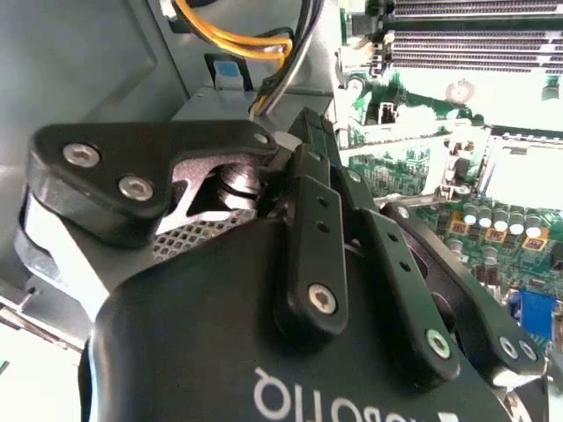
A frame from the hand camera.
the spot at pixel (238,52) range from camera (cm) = 11.2
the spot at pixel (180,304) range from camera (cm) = 6.3
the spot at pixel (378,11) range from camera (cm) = 11.8
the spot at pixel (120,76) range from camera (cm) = 17.5
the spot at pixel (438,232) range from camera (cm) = 21.5
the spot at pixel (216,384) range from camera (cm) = 5.5
